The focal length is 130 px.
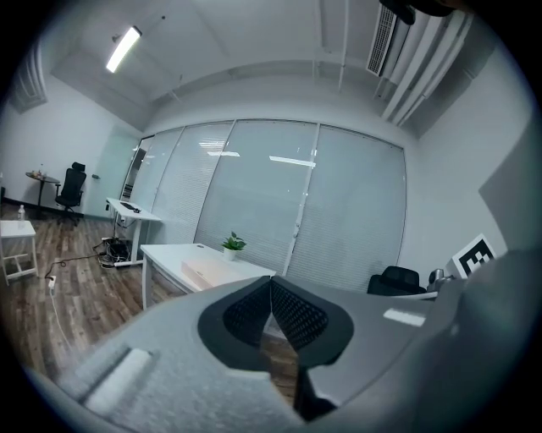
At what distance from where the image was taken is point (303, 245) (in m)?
1.157

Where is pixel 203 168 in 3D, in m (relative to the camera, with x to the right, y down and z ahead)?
(-0.892, -0.612, 1.517)

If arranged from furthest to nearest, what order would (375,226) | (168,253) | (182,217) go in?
1. (182,217)
2. (375,226)
3. (168,253)

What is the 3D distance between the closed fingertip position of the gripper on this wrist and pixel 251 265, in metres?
0.962

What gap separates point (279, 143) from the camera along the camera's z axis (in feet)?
4.458

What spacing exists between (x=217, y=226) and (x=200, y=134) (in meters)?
1.531

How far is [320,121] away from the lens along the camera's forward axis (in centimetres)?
129.7

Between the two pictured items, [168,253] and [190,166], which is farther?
[190,166]

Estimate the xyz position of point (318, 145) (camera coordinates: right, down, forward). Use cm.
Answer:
(51.6, -78.0, 127.1)

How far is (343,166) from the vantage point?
118.9cm

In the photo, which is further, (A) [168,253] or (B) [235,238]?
(B) [235,238]

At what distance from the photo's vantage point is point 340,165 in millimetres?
1197

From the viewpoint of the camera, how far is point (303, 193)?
4.009ft

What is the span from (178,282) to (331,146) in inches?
68.34

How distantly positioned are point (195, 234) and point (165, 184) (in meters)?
1.077

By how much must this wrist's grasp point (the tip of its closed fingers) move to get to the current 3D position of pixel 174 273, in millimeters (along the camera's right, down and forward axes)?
(-491, 238, 402)

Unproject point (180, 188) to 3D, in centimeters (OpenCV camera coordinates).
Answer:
(-127.2, -37.9, 156.0)

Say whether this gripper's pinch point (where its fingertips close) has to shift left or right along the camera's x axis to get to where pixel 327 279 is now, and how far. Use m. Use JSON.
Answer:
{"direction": "right", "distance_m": 0.515}

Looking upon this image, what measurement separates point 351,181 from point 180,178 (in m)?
2.180

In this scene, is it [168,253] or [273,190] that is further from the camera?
[273,190]

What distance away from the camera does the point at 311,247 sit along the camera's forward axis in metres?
1.141

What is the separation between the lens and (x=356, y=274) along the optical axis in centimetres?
102.2

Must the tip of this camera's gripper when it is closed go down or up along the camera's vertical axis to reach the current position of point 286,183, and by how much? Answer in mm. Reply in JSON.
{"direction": "up", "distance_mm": 370}

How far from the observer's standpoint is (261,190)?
1310 mm

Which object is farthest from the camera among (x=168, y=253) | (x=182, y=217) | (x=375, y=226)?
(x=182, y=217)

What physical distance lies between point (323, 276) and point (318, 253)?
0.234 metres

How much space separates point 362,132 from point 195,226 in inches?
91.25
